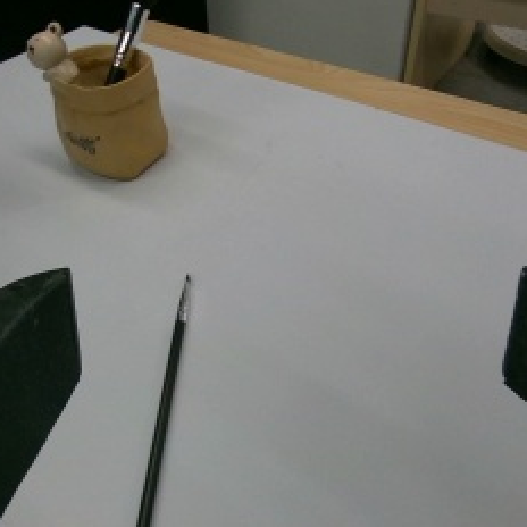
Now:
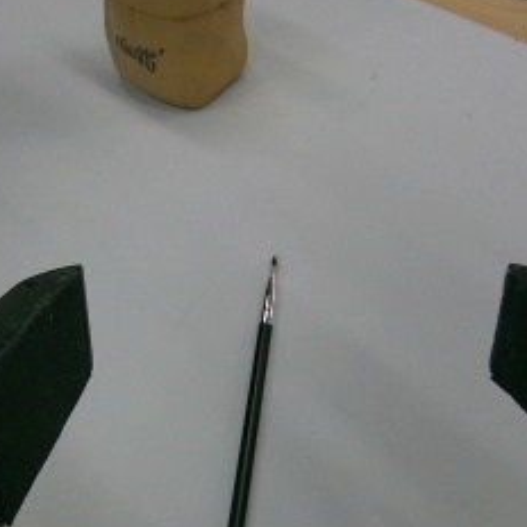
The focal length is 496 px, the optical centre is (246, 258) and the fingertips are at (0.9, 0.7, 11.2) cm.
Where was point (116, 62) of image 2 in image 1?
[67, 151]
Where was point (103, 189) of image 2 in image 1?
[56, 243]
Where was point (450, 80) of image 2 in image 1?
[326, 142]
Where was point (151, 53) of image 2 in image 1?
[90, 140]
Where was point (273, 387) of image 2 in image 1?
[186, 379]
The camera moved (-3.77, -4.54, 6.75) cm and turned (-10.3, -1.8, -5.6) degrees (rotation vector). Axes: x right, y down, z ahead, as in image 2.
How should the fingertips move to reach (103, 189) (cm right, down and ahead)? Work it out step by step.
Match in image 1: (56, 243)
Lens distortion: small
With the camera's turn undone = (56, 243) rotated by (10.3, 1.8, 5.6) degrees = (76, 135)
Shift in y = 135 - 189 = -54 px
Pixels from centre = 135 - 258 = -123 px
Depth = (focal length * move down - pixels from centre * move ahead) / shift = (496 * (-4.54) - (-123) * 6.75) / (-54) = (-2251.84 - (-830.25)) / (-54) = -1421.59 / (-54) = 26.3 cm
Right of the camera = (x - centre x) * depth / focal length = (103 - 246) * 26.3 / 496 = -7.6 cm
Down from the camera = (y - centre y) * depth / focal length = (189 - 258) * 26.3 / 496 = -3.7 cm
Offset = (right, down, depth) - fingertips = (-7.6, -3.7, 26.3) - (0.9, 0.7, 11.2) = (-8.5, -4.4, 15.1) cm
Would the fingertips close on that exact spot? no
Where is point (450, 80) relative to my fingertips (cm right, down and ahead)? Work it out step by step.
Match in image 1: (326, 142)
Lens distortion: small
With the camera's turn undone = (326, 142) rotated by (10.3, 1.8, 5.6) degrees = (364, 52)
Shift in x = 364 - 450 = -86 px
Pixels from centre = 364 - 246 = 118 px
Depth = (focal length * move right - pixels from centre * move ahead) / shift = (496 * (-3.77) - 118 * 6.75) / (-86) = (-1869.92 - 796.5) / (-86) = -2666.42 / (-86) = 31.0 cm
Right of the camera ≈ 12.9 cm
Down from the camera ≈ -11.2 cm
Offset = (right, down, depth) - fingertips = (12.9, -11.2, 31.0) - (0.9, 0.7, 11.2) = (12.0, -11.9, 19.8) cm
Would the fingertips close on that exact spot? no
